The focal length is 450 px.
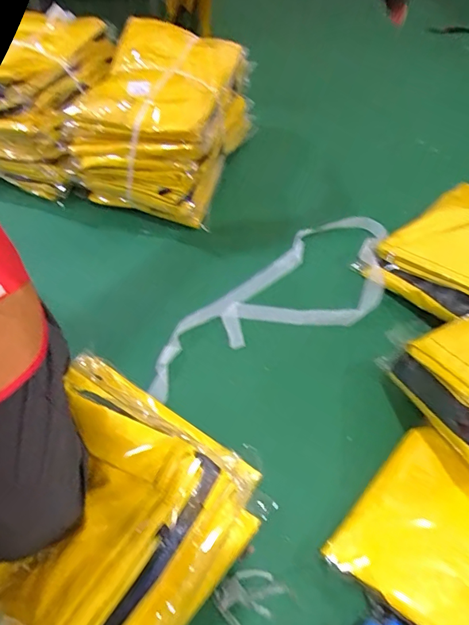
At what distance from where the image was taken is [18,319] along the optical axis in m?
0.471

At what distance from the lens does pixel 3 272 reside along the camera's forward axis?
1.570 ft

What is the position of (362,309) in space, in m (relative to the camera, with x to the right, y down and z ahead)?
(0.224, -0.006, 0.792)

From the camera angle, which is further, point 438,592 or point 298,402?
point 298,402

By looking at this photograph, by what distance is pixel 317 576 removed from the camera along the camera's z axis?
58.7cm

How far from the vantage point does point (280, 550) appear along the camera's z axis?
60.4cm

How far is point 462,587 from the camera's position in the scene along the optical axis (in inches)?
20.06

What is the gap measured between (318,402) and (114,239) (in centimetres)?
50.5

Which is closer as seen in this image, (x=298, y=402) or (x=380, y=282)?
(x=298, y=402)

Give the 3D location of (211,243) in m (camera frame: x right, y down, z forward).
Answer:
(-0.047, -0.138, 0.915)

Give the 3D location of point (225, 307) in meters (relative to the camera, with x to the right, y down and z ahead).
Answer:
(-0.017, -0.010, 0.803)

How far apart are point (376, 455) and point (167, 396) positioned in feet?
1.102

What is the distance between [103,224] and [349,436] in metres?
0.630

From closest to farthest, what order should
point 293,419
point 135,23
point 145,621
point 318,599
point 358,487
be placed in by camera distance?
1. point 145,621
2. point 318,599
3. point 358,487
4. point 293,419
5. point 135,23

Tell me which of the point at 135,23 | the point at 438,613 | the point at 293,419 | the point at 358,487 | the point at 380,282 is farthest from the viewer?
the point at 135,23

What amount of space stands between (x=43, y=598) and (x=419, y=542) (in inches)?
16.45

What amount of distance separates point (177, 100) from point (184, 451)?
63.3 cm

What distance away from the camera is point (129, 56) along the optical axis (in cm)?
92.5

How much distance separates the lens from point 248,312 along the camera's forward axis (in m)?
0.803

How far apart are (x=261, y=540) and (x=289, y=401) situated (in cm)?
20.9

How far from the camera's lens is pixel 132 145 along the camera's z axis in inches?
32.17

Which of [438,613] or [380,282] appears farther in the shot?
[380,282]

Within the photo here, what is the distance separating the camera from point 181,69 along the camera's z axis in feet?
2.863
